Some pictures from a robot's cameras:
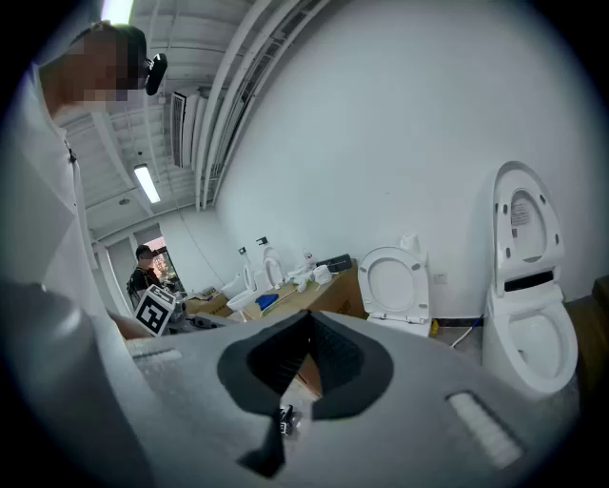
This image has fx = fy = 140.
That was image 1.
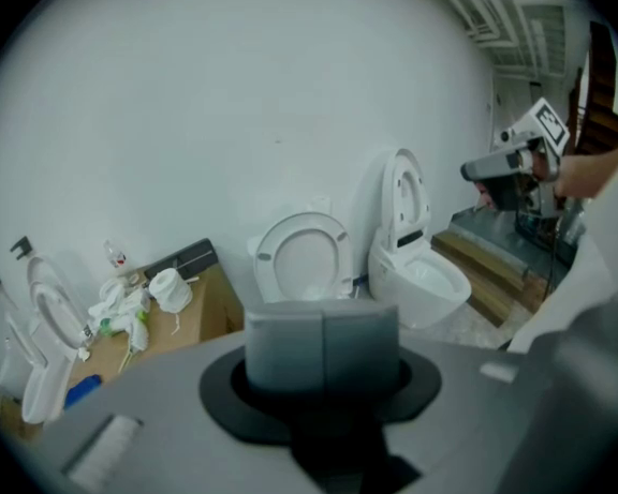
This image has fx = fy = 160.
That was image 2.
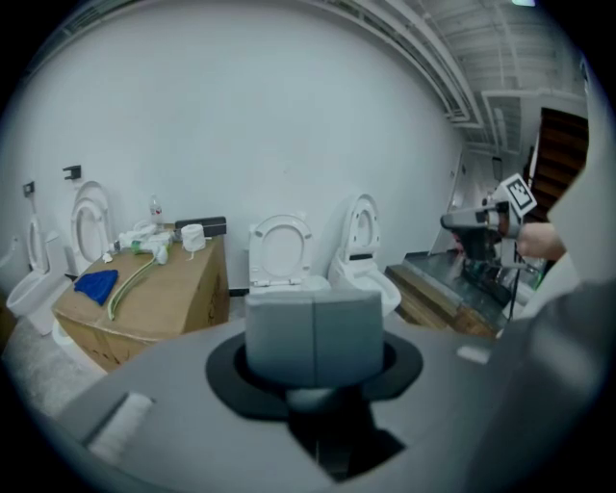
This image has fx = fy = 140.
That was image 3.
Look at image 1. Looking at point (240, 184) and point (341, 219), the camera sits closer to point (341, 219).
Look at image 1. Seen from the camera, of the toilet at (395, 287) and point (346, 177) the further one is point (346, 177).
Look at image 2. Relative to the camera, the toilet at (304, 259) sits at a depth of 55.6 cm.
